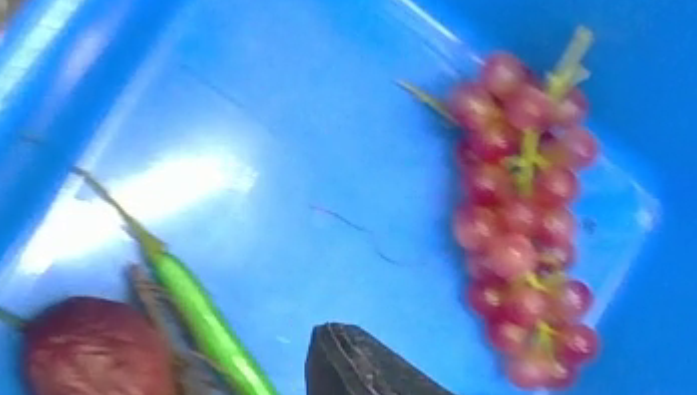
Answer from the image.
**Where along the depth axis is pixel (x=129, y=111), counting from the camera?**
14.2 inches.

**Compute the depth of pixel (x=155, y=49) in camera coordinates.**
14.4 inches.

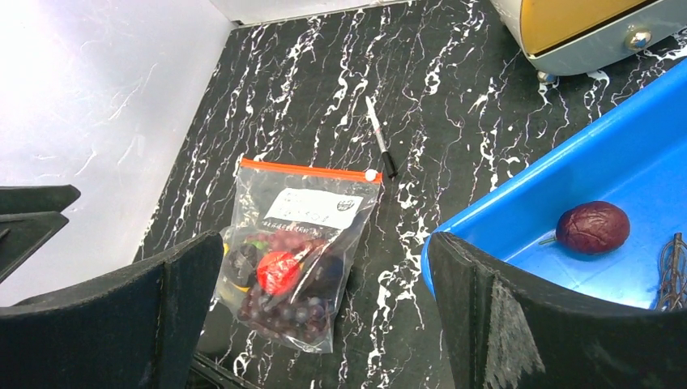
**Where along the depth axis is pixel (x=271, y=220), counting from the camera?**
20.0 inches.

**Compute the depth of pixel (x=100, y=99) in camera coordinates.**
27.2 inches.

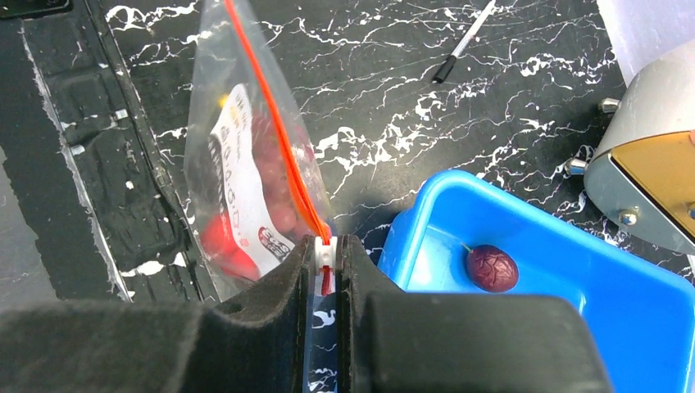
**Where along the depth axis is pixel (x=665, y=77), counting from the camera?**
17.0 inches.

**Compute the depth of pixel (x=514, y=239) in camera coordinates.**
16.5 inches.

